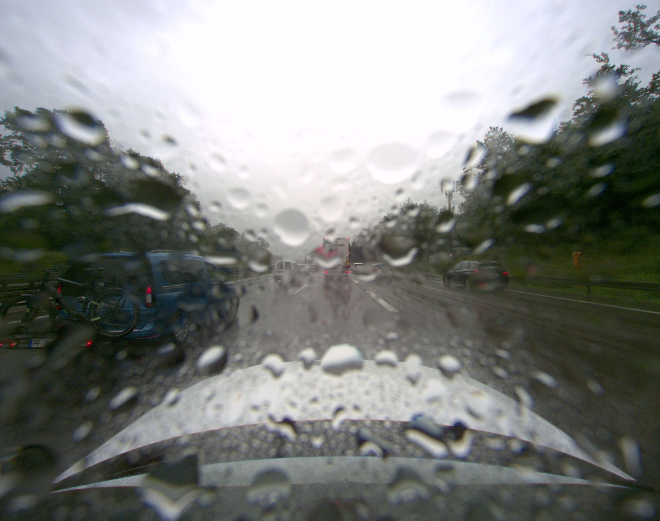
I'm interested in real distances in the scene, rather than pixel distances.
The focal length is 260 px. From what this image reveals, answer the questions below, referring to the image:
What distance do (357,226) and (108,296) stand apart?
22.3m

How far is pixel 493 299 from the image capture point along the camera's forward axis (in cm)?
1035

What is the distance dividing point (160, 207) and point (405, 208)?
6263cm

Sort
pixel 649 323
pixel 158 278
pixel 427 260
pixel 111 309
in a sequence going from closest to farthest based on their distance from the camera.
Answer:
pixel 111 309, pixel 158 278, pixel 649 323, pixel 427 260

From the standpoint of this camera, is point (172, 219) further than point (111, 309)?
Yes

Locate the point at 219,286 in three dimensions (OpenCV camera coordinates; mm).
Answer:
(-2850, 671, 6748)

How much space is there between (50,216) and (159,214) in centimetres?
1939

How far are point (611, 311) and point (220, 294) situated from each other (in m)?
11.2

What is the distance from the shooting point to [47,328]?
3.64 metres

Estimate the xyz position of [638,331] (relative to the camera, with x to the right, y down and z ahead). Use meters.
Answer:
(6.51, 1.48, 5.44)

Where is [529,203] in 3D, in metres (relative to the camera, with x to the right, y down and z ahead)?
(18.83, -5.26, 24.47)

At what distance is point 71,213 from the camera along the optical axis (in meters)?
44.1

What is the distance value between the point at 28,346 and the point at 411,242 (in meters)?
57.7

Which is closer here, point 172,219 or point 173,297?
point 173,297

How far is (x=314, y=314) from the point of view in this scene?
7.70 metres

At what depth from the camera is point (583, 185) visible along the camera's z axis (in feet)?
52.2

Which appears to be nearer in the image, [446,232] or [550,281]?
[550,281]

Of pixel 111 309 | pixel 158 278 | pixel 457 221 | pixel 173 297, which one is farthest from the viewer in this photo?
pixel 457 221

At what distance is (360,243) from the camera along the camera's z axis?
81.6ft

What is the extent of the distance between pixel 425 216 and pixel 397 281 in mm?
45670

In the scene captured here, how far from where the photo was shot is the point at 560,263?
17.5 m

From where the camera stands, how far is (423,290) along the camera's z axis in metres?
13.9

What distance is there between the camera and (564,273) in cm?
1608
